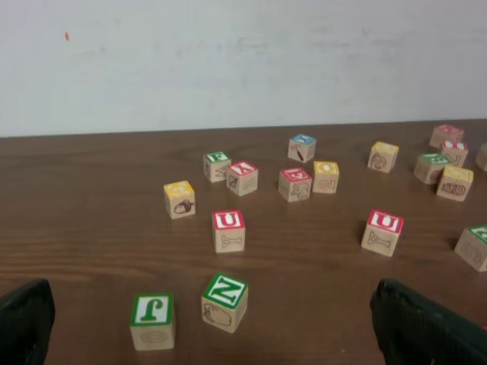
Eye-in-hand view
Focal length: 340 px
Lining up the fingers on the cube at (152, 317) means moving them 4.1 centimeters to the left and 12.7 centimeters down.
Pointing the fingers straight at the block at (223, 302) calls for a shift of 1.1 centimeters to the right and 12.4 centimeters down.
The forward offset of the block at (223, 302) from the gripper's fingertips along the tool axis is 11.8 centimeters.
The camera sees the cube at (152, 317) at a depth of 24.5 centimeters.
